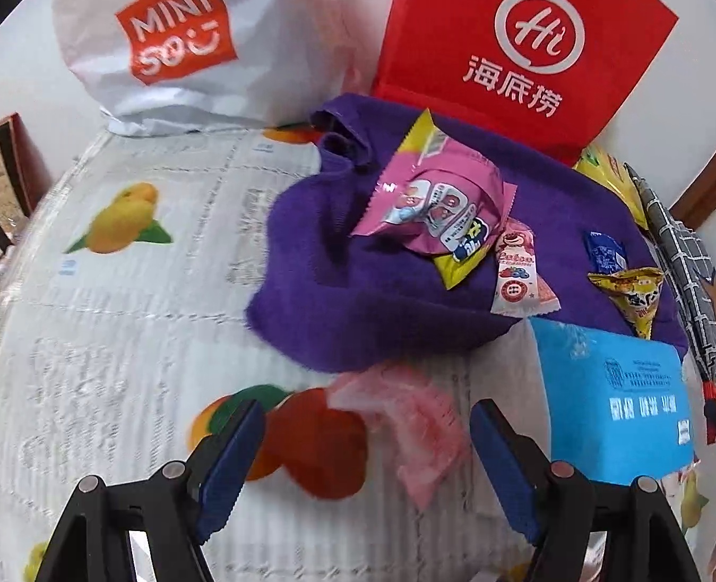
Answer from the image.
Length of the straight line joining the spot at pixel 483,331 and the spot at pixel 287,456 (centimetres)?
~10.7cm
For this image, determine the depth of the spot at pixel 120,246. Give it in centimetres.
~16.6cm
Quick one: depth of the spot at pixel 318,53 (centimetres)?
~20.6cm
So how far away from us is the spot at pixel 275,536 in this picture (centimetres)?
~10.7cm
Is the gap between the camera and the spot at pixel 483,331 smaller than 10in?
yes
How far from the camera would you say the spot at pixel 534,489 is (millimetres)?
~59mm
